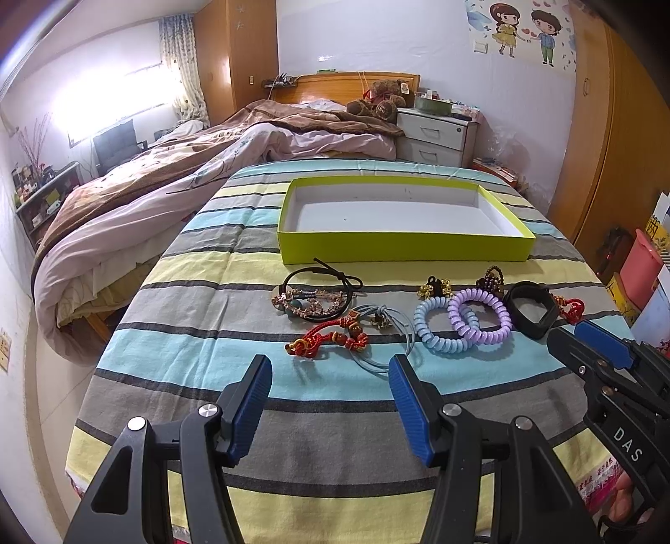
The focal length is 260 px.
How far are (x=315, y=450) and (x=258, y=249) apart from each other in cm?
19.7

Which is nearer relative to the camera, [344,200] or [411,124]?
[344,200]

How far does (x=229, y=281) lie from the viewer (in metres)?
0.22

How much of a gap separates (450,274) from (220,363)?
0.688 ft

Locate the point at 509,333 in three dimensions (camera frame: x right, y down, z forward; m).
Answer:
(0.131, 0.030, 0.157)

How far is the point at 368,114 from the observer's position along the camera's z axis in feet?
4.06

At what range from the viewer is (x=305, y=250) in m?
0.23

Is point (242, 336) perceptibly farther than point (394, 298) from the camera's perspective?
No

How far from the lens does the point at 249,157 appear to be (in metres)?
0.69

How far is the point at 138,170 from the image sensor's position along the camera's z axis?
897 millimetres

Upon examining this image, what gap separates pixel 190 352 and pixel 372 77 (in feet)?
6.68

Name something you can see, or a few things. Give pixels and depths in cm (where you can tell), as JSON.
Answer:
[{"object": "red knotted bracelet", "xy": [325, 336]}, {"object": "striped bedspread", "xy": [189, 335], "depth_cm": 17.6}, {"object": "empty green box", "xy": [402, 247], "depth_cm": 22.4}]

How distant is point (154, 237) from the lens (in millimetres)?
546

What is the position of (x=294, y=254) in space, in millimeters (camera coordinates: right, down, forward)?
(-34, -35, 228)

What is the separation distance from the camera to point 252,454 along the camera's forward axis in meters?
0.12

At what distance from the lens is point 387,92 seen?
1.21 m

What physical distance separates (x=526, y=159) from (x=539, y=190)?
0.23 m

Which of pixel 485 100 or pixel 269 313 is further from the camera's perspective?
pixel 485 100
